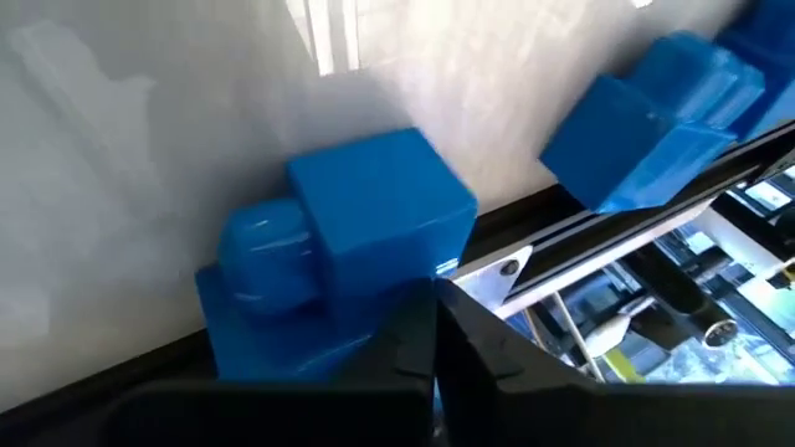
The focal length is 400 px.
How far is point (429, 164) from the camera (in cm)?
10.3
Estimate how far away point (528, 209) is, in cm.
18.0
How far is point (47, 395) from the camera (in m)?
0.119
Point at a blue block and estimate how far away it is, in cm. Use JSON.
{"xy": [390, 205], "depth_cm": 9.3}
